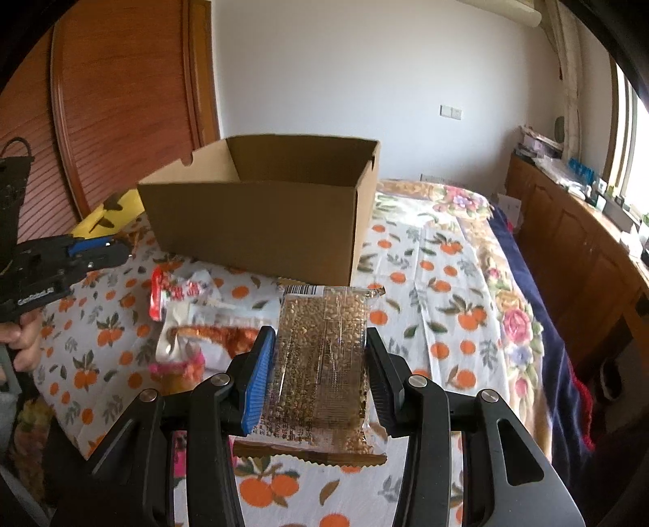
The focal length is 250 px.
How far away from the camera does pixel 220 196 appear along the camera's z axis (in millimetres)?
235

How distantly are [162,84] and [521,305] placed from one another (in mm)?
1566

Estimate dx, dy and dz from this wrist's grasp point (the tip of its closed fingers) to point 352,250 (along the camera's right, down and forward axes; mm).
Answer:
(32, -54, 109)

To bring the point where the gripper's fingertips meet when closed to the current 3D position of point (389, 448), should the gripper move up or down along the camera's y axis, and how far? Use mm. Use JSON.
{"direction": "down", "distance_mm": 101}

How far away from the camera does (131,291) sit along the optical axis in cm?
27.7

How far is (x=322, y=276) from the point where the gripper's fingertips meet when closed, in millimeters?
145

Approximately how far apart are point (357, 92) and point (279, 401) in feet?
6.565

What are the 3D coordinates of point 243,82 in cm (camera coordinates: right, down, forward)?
(-63.2, -157.0, 160.3)

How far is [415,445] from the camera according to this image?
0.159 ft

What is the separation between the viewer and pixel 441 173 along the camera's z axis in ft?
5.721

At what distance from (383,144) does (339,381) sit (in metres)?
1.994

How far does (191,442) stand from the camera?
0.151 feet

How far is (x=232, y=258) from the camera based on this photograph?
298 mm

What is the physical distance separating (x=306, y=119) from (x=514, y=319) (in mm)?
1920

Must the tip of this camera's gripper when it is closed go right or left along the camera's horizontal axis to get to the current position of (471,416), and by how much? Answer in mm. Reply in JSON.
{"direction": "right", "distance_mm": 48}

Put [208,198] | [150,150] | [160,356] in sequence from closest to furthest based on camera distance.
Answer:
[160,356] → [208,198] → [150,150]

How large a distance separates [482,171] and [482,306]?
6.447ft

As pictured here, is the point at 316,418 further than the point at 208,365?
No

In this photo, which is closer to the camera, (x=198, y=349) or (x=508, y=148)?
(x=198, y=349)

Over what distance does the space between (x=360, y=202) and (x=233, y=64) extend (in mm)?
2230

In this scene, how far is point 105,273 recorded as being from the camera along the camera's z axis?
1.003 ft

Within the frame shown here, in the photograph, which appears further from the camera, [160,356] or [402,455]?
[160,356]

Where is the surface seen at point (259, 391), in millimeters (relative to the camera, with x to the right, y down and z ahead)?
(-22, 45, 82)

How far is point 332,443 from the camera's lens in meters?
0.083

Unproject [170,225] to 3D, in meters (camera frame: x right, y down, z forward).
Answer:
(-0.202, -0.059, 0.295)

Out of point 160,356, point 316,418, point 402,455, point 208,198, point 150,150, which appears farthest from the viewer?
point 150,150

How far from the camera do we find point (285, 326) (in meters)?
0.118
